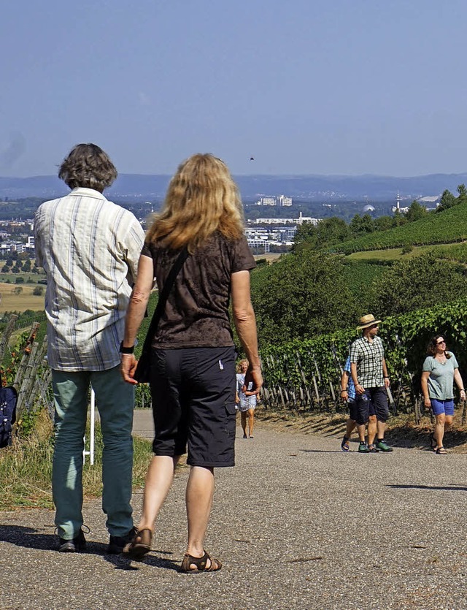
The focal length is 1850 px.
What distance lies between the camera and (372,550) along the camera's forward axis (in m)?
10.2

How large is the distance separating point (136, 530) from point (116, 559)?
479 mm

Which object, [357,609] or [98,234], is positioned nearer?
[357,609]

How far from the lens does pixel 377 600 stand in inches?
319

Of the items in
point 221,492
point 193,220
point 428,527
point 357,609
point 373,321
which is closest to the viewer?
point 357,609

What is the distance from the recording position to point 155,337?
9.43 meters

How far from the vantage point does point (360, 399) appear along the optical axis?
27.3 metres

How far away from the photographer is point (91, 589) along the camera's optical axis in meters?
8.38

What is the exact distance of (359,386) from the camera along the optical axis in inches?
1058

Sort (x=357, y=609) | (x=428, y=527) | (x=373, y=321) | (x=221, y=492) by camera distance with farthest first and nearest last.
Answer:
(x=373, y=321)
(x=221, y=492)
(x=428, y=527)
(x=357, y=609)

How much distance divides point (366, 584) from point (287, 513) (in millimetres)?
4232

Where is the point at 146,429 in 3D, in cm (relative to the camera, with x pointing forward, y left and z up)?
(5058, 239, -342)

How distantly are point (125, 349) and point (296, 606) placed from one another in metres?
2.24

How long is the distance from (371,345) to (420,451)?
3.11 metres

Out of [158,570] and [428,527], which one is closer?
[158,570]

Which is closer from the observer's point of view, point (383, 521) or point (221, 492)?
point (383, 521)

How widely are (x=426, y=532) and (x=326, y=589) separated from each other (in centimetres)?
295

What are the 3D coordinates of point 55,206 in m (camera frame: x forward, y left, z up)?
(10.41, 1.00, 0.55)

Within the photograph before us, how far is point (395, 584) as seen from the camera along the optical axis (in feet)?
28.3

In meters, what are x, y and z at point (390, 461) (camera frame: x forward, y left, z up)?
(23.84, -2.03, -2.02)

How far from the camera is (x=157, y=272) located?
31.0 feet

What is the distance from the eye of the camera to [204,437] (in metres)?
9.25

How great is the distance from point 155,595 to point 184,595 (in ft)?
0.46
